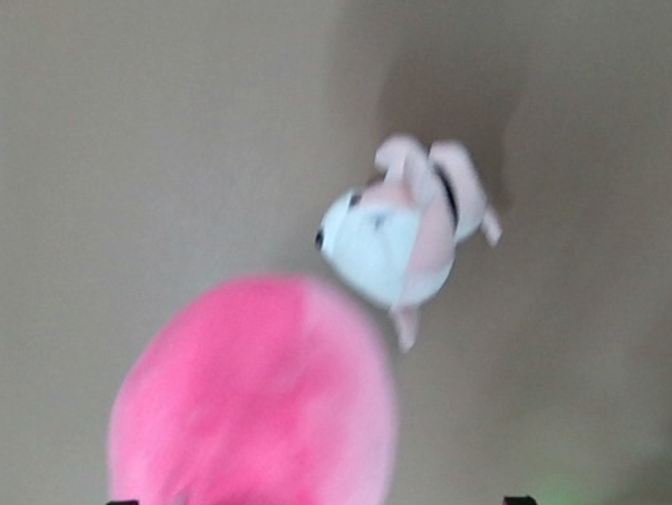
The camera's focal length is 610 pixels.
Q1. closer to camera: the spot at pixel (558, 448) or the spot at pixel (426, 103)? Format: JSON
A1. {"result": "spot at pixel (426, 103)"}

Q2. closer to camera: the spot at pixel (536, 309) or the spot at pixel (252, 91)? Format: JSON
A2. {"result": "spot at pixel (252, 91)"}

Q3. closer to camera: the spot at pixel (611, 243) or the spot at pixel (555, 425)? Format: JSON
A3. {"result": "spot at pixel (611, 243)"}

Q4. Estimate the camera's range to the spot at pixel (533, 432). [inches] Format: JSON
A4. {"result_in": 30.2}

